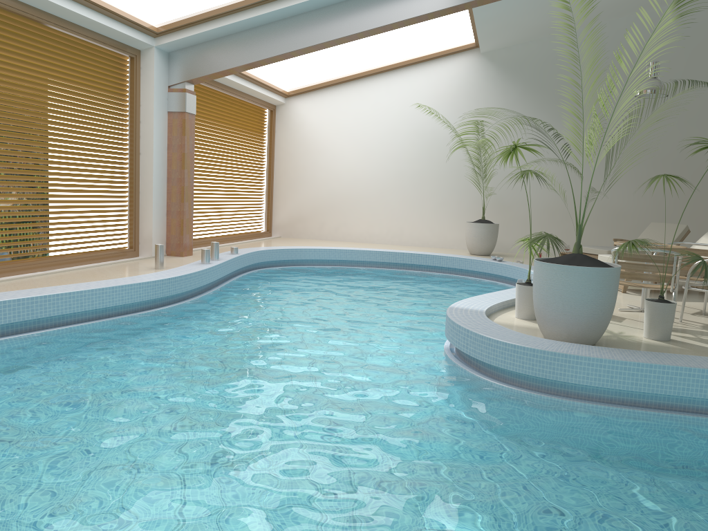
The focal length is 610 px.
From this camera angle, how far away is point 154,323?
600cm

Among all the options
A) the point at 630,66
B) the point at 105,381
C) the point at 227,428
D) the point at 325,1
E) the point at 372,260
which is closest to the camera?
the point at 227,428

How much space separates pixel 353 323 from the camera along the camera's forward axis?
645 cm

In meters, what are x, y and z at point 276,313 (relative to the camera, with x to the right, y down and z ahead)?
(-0.86, 0.53, 6.80)

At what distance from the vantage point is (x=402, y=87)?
13.3m

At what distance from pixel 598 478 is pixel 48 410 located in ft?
10.2

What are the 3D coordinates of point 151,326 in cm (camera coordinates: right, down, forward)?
(-194, 59, 588)

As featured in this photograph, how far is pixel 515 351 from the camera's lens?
4458 millimetres

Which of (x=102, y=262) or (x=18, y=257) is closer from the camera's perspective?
(x=102, y=262)

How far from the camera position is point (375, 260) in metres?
11.3

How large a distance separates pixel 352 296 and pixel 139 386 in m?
4.26

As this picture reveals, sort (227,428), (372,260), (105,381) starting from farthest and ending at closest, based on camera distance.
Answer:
(372,260), (105,381), (227,428)

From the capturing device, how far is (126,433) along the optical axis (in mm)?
3362

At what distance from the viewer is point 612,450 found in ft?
11.3

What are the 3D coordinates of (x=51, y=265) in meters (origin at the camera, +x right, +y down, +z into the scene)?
(-3.68, 0.00, 7.45)

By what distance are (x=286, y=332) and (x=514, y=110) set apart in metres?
8.83

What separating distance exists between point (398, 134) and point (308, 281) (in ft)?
17.6

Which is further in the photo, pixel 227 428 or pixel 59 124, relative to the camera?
pixel 59 124

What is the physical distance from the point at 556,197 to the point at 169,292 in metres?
8.80

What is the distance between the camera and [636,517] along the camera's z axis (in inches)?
107

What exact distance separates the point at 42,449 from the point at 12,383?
1.21 meters

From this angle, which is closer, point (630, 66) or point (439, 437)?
point (439, 437)

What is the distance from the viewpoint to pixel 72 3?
7.15 metres
